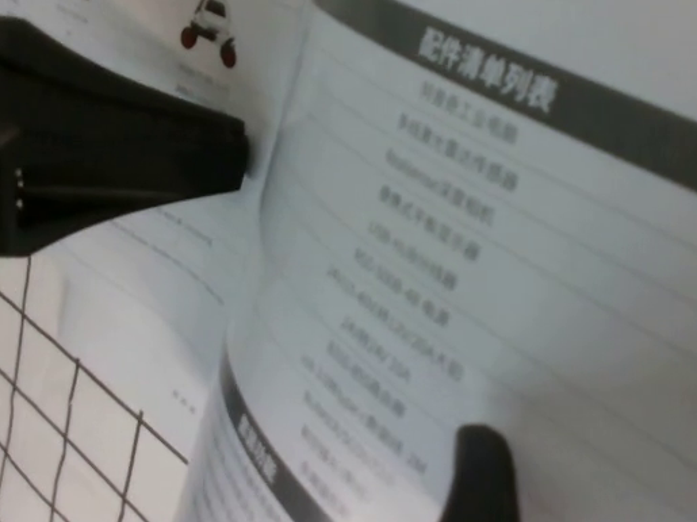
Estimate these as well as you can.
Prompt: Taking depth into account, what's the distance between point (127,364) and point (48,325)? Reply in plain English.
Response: Around 6.0 cm, point to point.

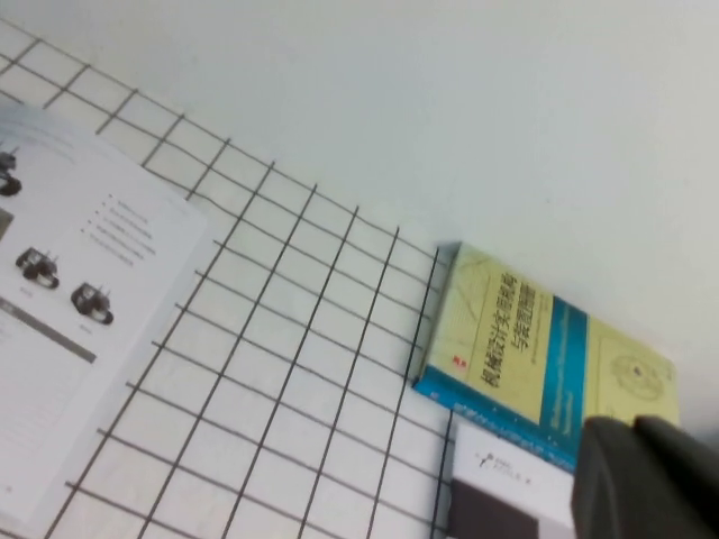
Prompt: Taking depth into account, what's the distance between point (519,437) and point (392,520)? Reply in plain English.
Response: Around 13.8 cm, point to point.

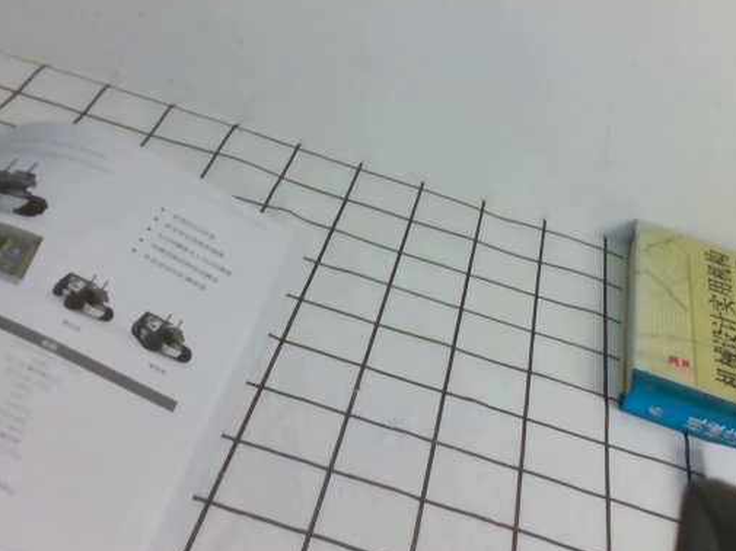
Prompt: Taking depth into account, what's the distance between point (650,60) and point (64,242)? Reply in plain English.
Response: Around 36.5 cm, point to point.

